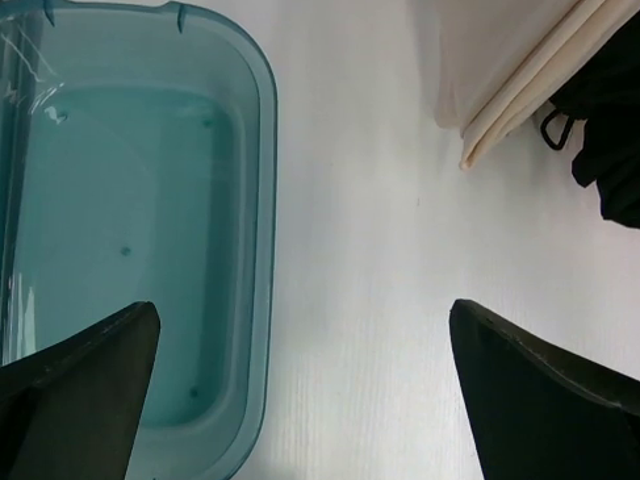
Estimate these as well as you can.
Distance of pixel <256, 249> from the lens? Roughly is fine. 37 centimetres
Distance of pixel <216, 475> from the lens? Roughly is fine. 35 centimetres
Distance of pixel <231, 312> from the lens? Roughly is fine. 44 centimetres
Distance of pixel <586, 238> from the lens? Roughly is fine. 48 centimetres
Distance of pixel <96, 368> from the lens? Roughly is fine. 10 centimetres
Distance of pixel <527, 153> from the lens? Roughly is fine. 48 centimetres
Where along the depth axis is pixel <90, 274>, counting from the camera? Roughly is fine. 43 centimetres
